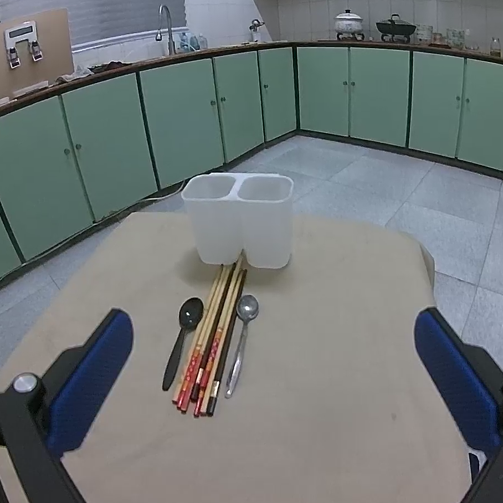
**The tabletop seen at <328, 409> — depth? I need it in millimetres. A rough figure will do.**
302

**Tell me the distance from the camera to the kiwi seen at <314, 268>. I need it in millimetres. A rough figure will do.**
No kiwi in this image

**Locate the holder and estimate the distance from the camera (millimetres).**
<240, 226>, 477 mm

